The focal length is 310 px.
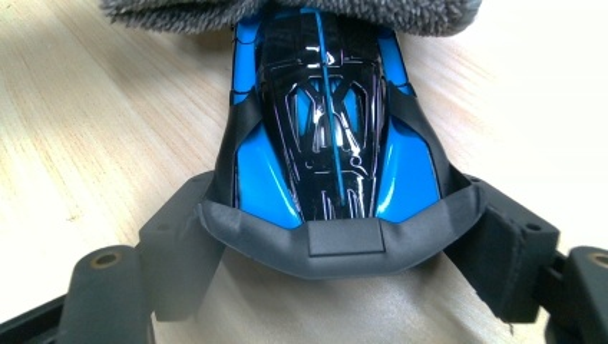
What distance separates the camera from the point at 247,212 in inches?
2.57

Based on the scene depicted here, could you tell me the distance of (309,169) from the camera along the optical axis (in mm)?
74

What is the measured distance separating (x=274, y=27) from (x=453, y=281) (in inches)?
3.81

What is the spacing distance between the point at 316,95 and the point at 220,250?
0.048 meters

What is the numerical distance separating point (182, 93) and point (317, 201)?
9.6cm

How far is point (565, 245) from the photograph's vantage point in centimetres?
10.3

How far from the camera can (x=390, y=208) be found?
0.230 ft

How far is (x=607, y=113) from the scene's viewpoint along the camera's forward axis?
0.130 metres

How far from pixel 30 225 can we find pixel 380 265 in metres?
0.118

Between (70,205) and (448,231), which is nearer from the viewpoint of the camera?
(448,231)

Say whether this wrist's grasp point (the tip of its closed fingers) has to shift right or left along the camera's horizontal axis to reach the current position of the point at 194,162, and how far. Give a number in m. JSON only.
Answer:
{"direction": "left", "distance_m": 0.051}

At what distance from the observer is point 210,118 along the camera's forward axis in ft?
0.425

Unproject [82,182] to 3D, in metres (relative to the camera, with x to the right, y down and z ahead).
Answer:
(-0.082, 0.004, 0.115)

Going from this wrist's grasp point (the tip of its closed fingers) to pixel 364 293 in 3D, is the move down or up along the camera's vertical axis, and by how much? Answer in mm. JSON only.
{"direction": "down", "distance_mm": 31}

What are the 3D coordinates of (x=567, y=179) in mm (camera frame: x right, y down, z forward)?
(98, 3, 115)

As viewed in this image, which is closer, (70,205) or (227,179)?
(227,179)

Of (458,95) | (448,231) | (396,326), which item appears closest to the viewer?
(448,231)

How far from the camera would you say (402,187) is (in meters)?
0.073

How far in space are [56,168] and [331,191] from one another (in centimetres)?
11.1

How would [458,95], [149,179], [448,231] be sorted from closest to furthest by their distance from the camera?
1. [448,231]
2. [149,179]
3. [458,95]

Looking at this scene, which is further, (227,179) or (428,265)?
(428,265)

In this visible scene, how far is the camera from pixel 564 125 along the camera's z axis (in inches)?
5.01

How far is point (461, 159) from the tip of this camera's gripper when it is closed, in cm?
5.3

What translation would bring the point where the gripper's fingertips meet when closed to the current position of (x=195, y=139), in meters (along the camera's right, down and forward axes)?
(-0.052, -0.019, 0.012)

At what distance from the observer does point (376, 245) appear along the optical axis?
0.199 feet

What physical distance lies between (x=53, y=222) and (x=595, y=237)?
185 mm

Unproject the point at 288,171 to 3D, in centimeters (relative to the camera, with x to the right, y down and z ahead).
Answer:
(-0.3, 0.0, 7.5)
